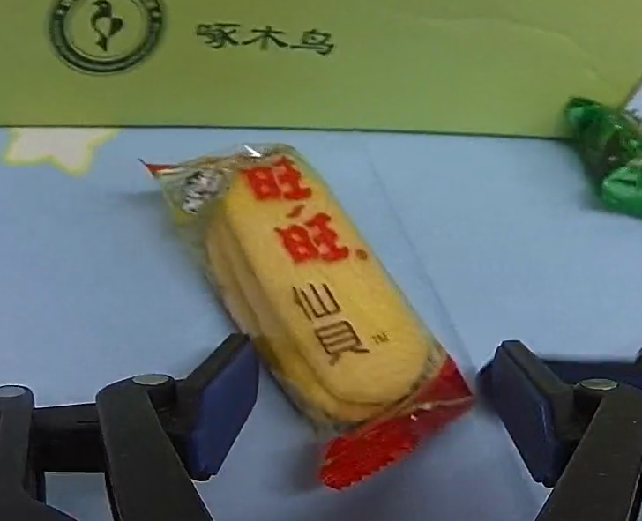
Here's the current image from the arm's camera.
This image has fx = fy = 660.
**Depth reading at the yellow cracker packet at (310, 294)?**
Approx. 15.8 cm.

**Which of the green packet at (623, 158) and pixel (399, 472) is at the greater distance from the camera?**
The green packet at (623, 158).

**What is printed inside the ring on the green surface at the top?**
There is a dark bird emblem inside the ring.

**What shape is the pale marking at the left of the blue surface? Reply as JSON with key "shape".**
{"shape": "star"}

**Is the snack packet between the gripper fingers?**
Yes, it is.

